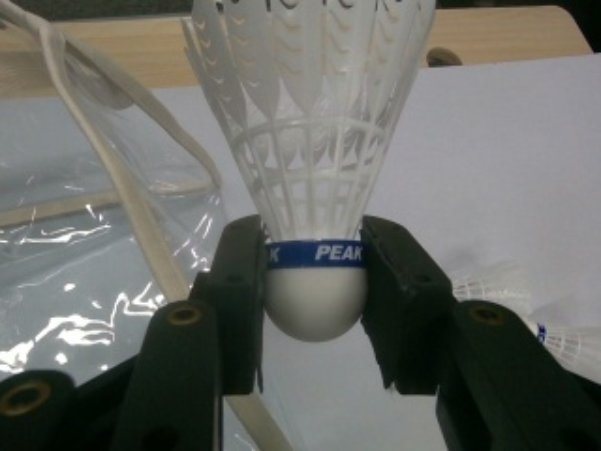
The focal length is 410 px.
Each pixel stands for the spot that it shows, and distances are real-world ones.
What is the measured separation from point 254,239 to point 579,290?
0.444m

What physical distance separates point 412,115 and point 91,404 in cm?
43.1

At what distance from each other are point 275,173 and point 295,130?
0.034ft

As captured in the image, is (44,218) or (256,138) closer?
(256,138)

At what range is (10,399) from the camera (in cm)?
5.4

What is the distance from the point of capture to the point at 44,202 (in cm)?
30.4

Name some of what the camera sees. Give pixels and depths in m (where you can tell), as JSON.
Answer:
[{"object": "shuttlecock", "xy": [312, 141], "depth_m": 0.086}, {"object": "clear bag", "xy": [62, 282]}]

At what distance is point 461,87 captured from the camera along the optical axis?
472 mm

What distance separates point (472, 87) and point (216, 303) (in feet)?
1.592

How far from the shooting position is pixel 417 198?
0.407m

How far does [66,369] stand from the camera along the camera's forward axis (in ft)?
0.907

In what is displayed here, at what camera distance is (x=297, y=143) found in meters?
0.086

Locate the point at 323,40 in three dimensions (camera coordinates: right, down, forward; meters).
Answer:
(0.004, -0.035, 0.078)

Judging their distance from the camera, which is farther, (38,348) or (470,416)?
(38,348)

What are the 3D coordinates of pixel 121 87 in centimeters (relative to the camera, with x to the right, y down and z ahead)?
(-8.8, -6.8, 19.4)

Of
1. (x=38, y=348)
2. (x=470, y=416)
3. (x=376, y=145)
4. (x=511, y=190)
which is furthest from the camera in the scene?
(x=511, y=190)

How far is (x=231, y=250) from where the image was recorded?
0.287ft

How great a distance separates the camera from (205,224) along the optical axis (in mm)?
337
